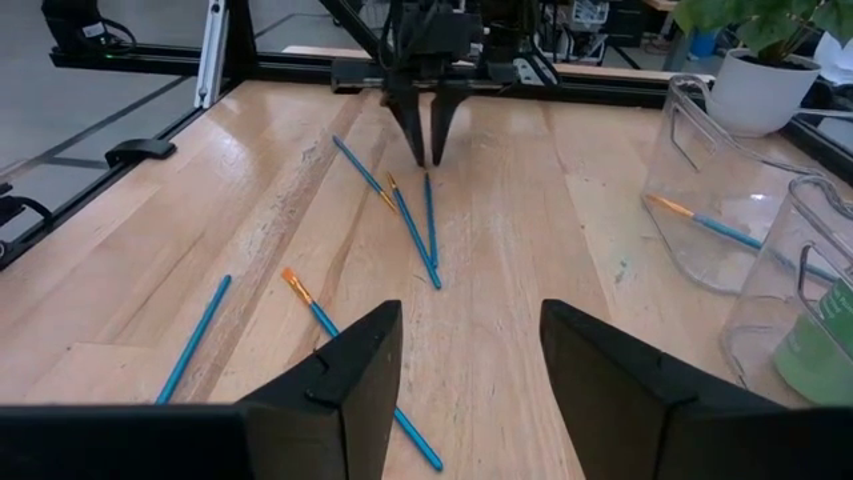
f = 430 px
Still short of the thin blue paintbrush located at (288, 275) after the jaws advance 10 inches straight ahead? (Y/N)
N.
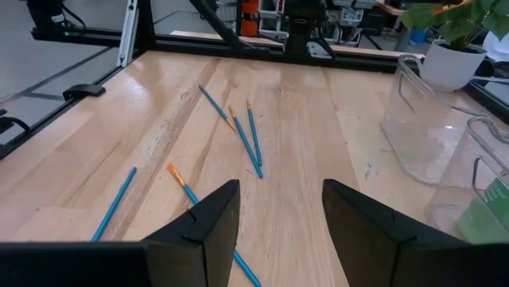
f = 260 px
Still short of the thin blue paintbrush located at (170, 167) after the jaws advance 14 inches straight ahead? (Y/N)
N.
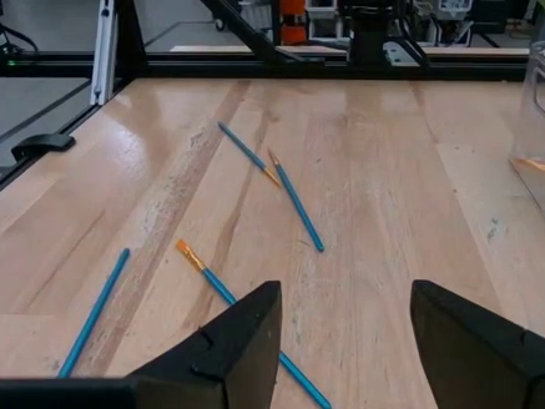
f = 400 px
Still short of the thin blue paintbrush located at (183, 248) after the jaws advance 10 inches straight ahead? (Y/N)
N.
